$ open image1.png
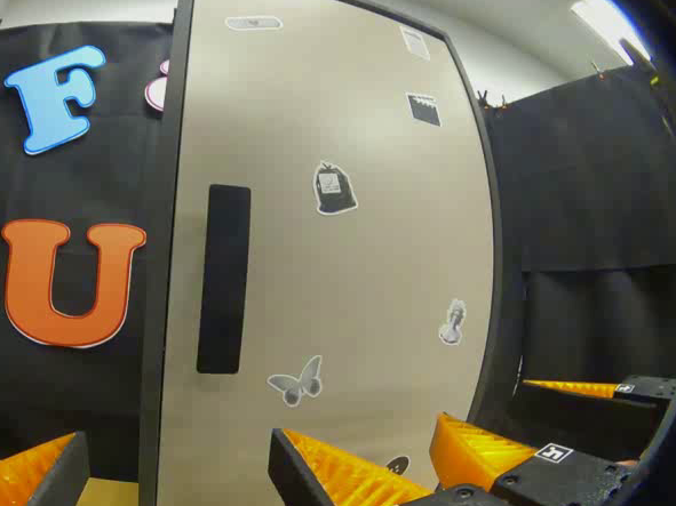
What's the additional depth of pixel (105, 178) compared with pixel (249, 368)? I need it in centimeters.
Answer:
Close to 35.4 cm.
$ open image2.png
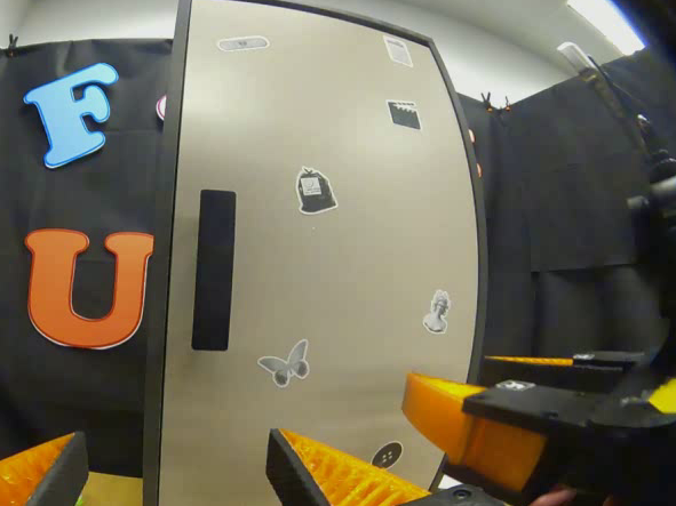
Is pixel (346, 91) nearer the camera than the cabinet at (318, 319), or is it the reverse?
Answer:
The cabinet at (318, 319) is the nearer one.
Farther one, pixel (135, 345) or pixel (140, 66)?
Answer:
Pixel (140, 66) is the more distant one.
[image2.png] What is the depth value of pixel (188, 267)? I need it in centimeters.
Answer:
Looks like 26.7 cm.
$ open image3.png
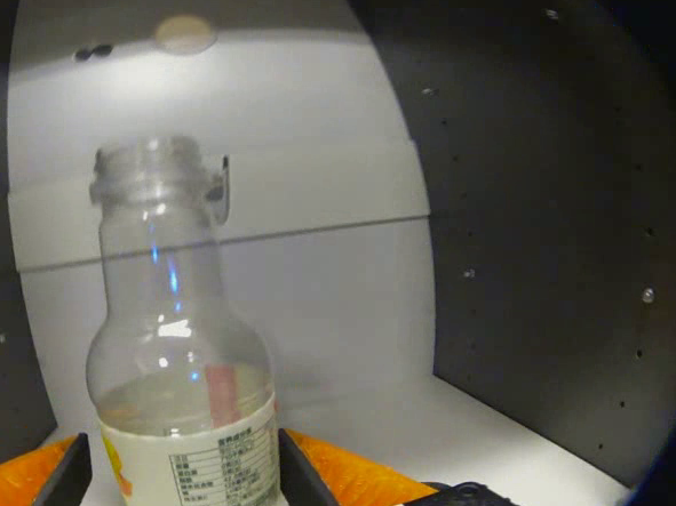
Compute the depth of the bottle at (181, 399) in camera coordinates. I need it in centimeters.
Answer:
The bottle at (181, 399) sits about 8.6 cm away.
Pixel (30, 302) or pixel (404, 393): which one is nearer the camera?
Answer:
Pixel (30, 302), I think.
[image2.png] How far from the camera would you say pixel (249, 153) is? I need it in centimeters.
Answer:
I'd estimate 30.2 cm.
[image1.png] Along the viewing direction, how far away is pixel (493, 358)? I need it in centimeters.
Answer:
Around 36.1 cm.
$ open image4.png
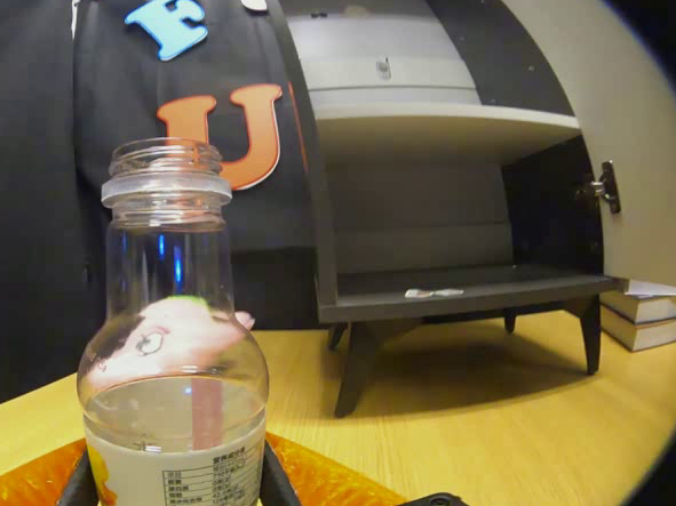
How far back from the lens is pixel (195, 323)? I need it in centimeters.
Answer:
Somewhere near 9.1 cm.
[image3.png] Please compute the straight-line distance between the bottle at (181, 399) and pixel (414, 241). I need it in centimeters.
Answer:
Around 22.8 cm.
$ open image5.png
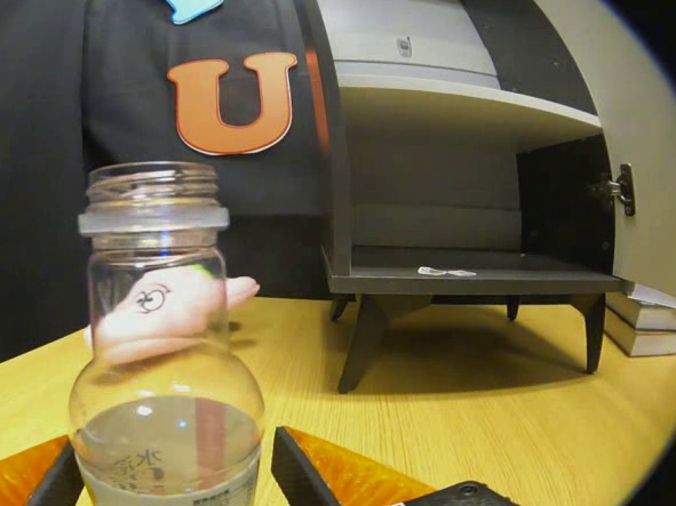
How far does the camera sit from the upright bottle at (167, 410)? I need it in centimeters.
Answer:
Estimated at 8.2 cm.
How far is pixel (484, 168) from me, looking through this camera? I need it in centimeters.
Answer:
54.9 cm.
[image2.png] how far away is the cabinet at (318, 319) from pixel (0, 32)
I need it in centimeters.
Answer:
Around 120.5 cm, point to point.
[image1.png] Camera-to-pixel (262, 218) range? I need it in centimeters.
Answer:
25.7 cm or so.
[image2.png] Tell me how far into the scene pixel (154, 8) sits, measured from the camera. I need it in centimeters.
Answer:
Looks like 80.3 cm.
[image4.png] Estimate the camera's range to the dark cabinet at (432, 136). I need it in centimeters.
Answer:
38.7 cm or so.
